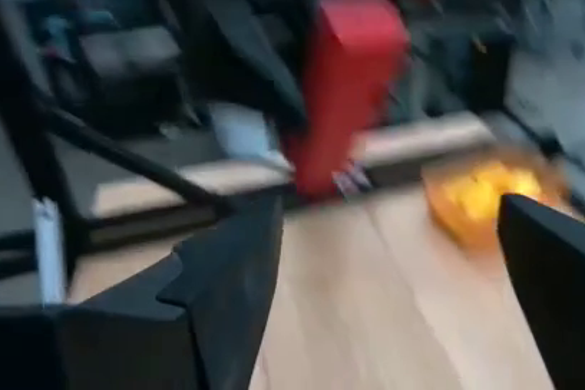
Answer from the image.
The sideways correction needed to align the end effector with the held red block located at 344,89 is 0.4in to the left.
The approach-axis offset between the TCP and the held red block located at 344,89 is 2.7in.
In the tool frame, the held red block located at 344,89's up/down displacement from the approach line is 0.5in up.
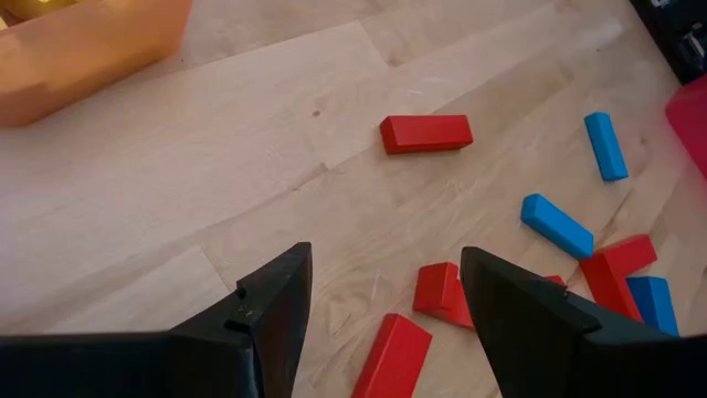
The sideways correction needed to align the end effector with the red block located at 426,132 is 1.7in to the right.
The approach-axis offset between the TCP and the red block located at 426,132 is 6.8in.
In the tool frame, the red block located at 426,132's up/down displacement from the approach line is 0.5in up.
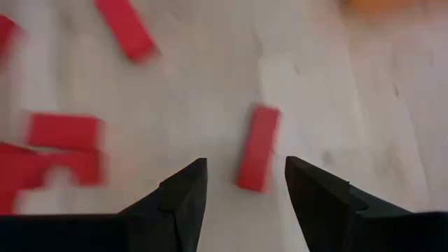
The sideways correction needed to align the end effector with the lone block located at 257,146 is 0.7in to the right.
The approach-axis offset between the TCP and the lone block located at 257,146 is 3.2in.
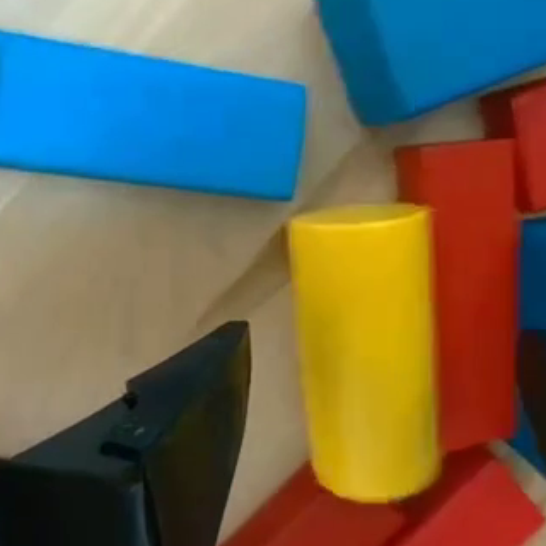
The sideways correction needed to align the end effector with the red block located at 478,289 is 0.9in to the right.
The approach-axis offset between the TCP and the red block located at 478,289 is 0.9in.
